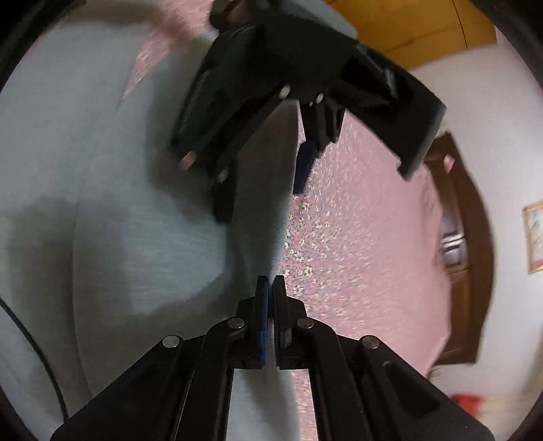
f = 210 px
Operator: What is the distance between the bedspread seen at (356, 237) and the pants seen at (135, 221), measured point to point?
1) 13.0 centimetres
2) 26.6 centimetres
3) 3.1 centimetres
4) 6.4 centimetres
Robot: 2
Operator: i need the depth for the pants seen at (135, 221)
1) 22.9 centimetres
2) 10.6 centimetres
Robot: 2
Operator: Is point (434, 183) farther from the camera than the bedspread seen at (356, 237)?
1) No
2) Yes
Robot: 2
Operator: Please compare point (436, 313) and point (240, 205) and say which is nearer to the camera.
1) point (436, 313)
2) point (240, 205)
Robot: 2
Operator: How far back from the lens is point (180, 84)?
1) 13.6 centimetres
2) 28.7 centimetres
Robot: 1
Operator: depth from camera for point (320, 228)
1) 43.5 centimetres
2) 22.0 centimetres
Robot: 2
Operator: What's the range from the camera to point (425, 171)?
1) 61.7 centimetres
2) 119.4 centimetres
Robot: 2
